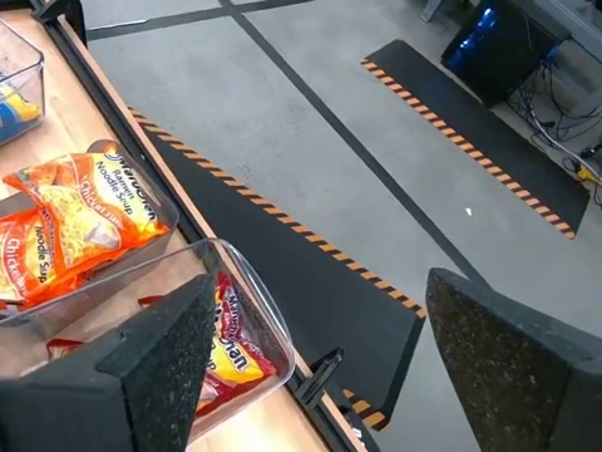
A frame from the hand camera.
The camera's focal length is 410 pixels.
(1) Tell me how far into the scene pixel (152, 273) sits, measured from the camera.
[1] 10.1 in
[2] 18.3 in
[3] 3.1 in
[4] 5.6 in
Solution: [2] 18.3 in
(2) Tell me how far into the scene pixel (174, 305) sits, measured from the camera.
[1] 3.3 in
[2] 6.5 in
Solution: [1] 3.3 in
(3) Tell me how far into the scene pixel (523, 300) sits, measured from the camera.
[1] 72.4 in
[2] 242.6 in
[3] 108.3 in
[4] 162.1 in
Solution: [1] 72.4 in
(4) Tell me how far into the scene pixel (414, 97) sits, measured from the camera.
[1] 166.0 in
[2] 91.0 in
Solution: [2] 91.0 in
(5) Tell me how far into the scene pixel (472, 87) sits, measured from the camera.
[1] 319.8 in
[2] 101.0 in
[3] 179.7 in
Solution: [2] 101.0 in
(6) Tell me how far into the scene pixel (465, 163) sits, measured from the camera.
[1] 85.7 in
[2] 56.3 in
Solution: [1] 85.7 in
